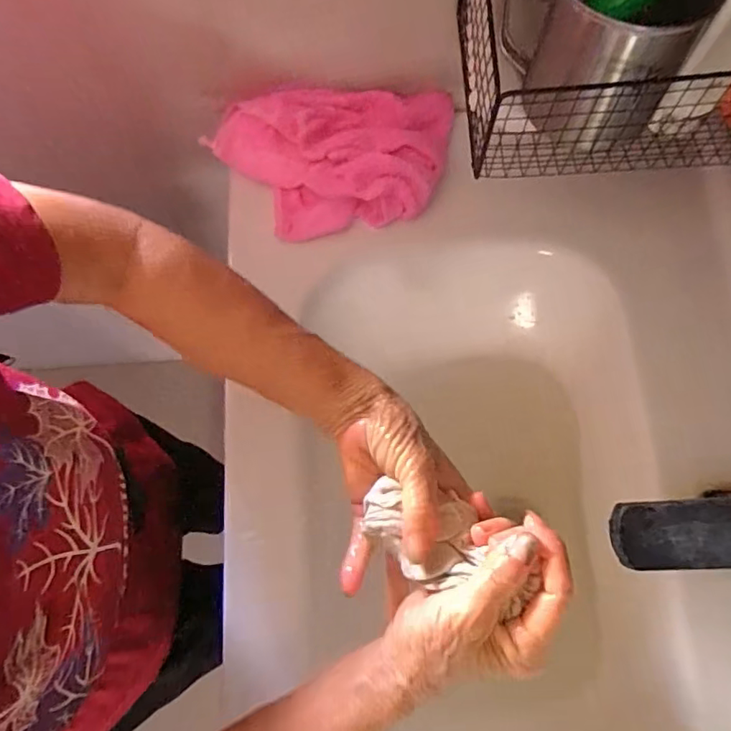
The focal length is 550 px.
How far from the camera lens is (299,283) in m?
0.535

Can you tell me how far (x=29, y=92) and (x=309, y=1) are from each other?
0.257m

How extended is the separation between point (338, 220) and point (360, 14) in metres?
0.170

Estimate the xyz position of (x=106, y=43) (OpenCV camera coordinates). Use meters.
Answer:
(-0.212, -0.264, 0.447)

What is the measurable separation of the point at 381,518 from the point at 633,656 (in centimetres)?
31.4

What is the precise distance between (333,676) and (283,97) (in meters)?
0.461

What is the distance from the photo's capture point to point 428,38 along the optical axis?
49.8cm

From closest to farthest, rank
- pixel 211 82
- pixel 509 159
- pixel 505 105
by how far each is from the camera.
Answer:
1. pixel 505 105
2. pixel 509 159
3. pixel 211 82

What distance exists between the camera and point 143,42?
45.1cm

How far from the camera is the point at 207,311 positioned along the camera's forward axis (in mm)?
344

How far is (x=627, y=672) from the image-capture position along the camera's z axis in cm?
47.3

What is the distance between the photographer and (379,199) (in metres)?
0.491

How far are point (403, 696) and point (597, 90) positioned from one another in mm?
362

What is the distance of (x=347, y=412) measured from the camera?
35.9 centimetres

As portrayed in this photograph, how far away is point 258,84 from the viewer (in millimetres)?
511

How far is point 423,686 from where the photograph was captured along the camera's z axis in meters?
0.297

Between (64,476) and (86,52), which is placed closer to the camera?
(64,476)

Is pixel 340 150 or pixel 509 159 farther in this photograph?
pixel 340 150

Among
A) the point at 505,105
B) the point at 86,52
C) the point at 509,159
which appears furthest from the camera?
the point at 86,52

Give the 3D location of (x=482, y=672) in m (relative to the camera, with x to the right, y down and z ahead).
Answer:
(0.063, 0.165, 0.294)

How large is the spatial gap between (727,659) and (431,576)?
306 mm

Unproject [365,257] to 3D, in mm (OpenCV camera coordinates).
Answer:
(0, -104, 526)

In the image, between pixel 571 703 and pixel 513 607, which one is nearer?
pixel 513 607
